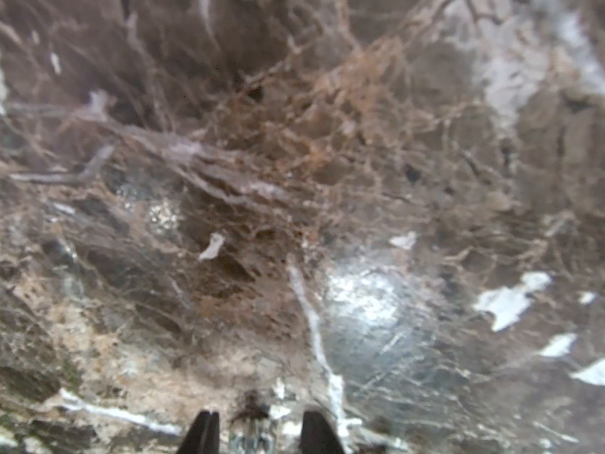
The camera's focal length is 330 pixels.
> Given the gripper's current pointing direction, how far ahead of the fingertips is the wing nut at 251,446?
12 mm.
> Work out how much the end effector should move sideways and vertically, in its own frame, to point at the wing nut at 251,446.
Left by 3 mm, then down by 26 mm.
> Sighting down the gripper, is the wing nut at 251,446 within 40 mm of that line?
Yes.
